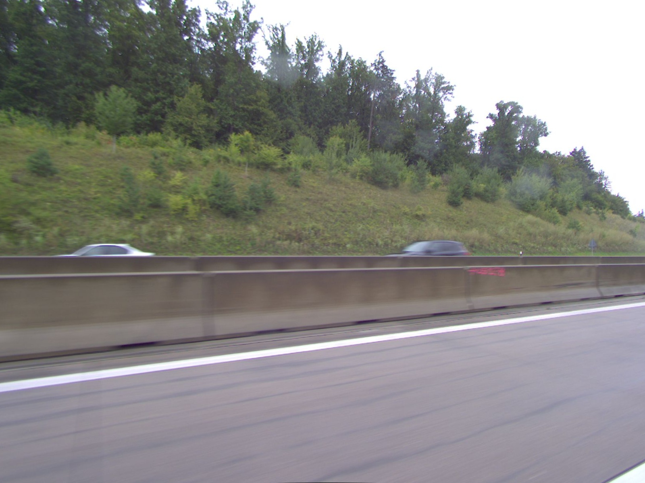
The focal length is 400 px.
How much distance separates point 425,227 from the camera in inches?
1640

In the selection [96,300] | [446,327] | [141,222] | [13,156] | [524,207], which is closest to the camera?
[96,300]

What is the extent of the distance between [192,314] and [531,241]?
54.4m

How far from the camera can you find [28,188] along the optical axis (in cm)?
2769

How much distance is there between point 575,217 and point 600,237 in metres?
5.75

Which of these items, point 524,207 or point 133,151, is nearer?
point 133,151

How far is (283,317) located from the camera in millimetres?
6891

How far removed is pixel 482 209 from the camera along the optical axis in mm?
56413

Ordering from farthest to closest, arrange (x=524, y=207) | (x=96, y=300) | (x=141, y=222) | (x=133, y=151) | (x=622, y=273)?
(x=524, y=207), (x=133, y=151), (x=141, y=222), (x=622, y=273), (x=96, y=300)

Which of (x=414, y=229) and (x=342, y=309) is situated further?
(x=414, y=229)

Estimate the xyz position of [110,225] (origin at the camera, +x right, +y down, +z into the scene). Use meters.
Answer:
(-14.44, -1.07, 27.25)

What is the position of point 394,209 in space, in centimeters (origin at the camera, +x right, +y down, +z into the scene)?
(821, -345, 4497)

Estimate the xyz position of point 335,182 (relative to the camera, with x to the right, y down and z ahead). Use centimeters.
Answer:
(147, -654, 4598)

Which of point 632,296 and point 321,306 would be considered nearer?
point 321,306

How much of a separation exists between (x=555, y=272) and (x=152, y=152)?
3221cm

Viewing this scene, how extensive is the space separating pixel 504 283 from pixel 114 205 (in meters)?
27.7

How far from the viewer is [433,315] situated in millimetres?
8416

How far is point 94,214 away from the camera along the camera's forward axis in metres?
27.5

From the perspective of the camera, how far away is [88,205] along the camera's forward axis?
2818 centimetres

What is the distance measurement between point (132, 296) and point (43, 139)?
31.2 meters

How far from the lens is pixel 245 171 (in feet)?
132

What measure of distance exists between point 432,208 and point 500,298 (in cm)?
4106

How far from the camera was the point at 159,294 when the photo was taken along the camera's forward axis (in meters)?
5.94
